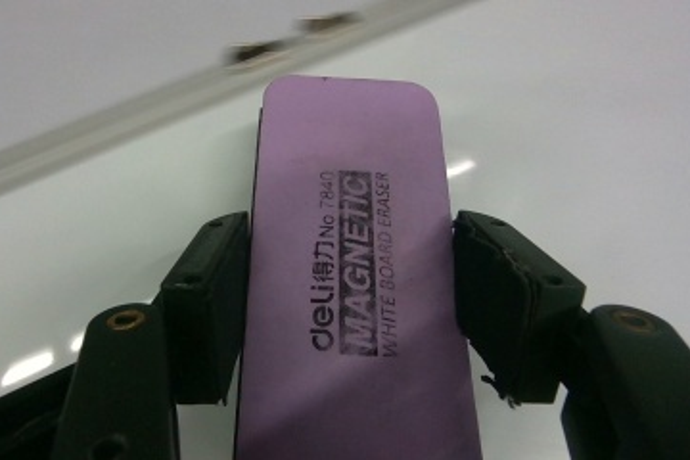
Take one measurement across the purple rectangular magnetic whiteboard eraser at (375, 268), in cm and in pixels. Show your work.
Real span ~ 4.3 cm
Endpoints: (252, 268), (451, 268)
Span in pixels = 451 - 252 = 199 px
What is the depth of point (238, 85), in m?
0.16
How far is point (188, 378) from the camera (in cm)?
7.3
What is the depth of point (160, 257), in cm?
13.2
